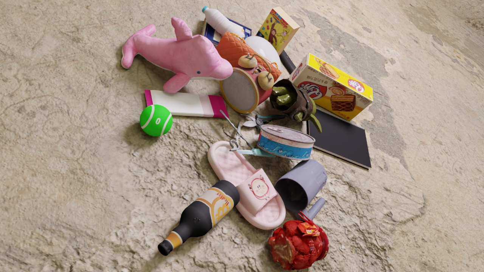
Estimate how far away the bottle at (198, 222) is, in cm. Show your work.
Endpoints: (161, 253), (233, 185)
True size: about 18.1 cm
Apparent size = sqrt((233 - 161)^2 + (253 - 185)^2) = 99 px
Focal length: about 350 px
Distance = focal length * true size / apparent size = 350 * 18.1 / 99 = 64.0 cm
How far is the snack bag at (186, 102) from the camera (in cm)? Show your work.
Endpoints: (146, 101), (226, 108)
True size: about 18.8 cm
Apparent size = sqrt((226 - 146)^2 + (108 - 101)^2) = 80 px
Distance = focal length * true size / apparent size = 350 * 18.8 / 80 = 82.2 cm
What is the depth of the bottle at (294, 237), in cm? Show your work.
Endpoints: (274, 261), (321, 227)
True size: about 11.3 cm
Apparent size = sqrt((321 - 274)^2 + (261 - 227)^2) = 58 px
Distance = focal length * true size / apparent size = 350 * 11.3 / 58 = 68.2 cm
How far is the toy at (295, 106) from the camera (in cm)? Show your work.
Endpoints: (269, 96), (321, 128)
True size: about 16.1 cm
Apparent size = sqrt((321 - 269)^2 + (128 - 96)^2) = 61 px
Distance = focal length * true size / apparent size = 350 * 16.1 / 61 = 92.4 cm
